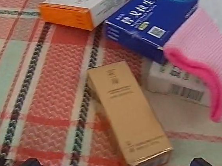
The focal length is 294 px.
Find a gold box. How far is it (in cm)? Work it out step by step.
Location: (128, 118)
Edges: (108, 124), (150, 106)
Span in pixels = sqrt((150 - 108)**2 + (124 - 106)**2) = 46 px
Actual span ~ 3.1 cm
Distance from the camera = focal length * actual span / span in pixels = 294 * 3.1 / 46 = 19.8 cm
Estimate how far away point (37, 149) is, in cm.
19.2
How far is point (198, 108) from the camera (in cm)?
22.1
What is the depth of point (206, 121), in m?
0.21
